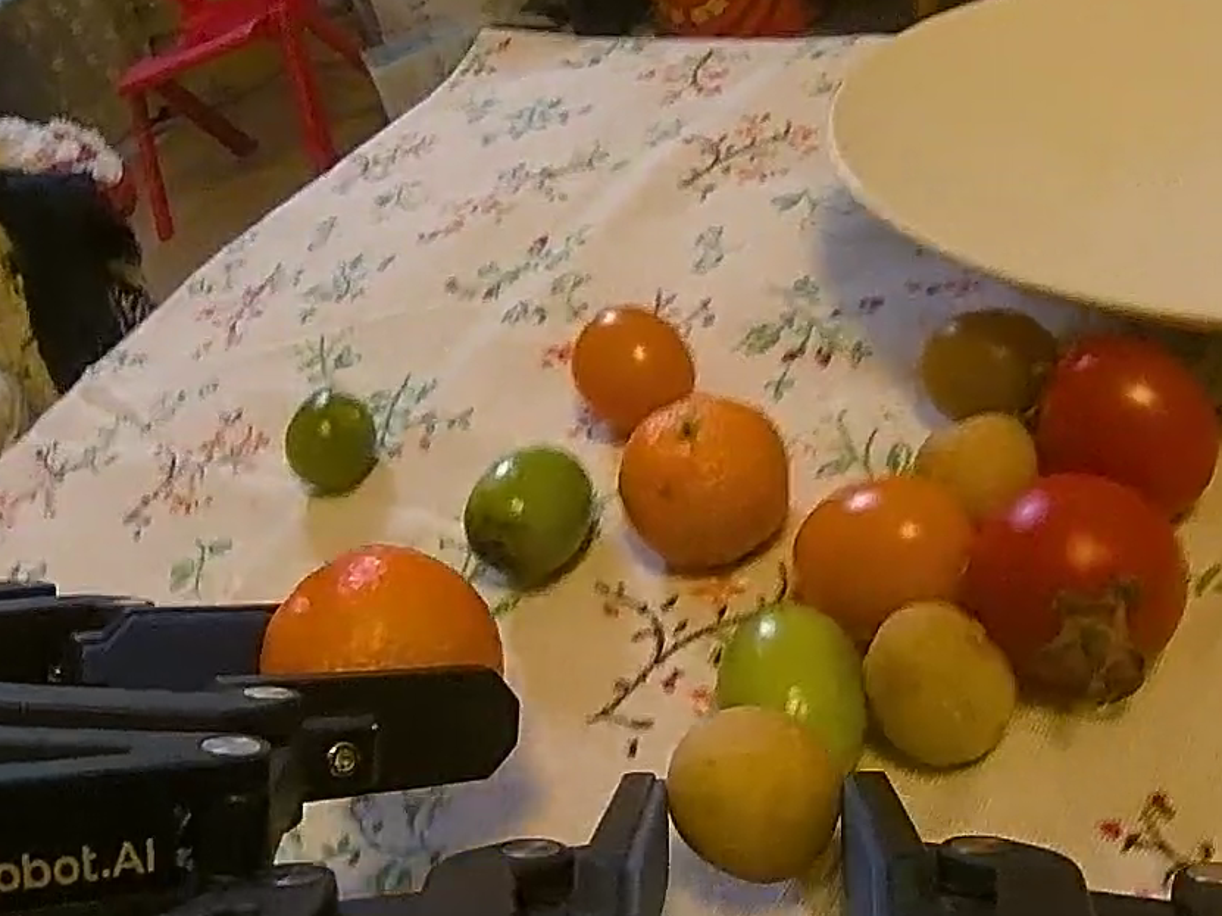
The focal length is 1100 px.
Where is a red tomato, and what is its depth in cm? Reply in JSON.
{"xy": [1074, 587], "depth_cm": 17.4}
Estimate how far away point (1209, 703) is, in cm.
17.9
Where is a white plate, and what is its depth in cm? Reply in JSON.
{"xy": [1210, 197], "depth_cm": 28.5}
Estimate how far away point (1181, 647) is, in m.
0.19
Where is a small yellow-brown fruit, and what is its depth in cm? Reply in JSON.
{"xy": [758, 793], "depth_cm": 13.8}
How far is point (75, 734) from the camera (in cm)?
9.6
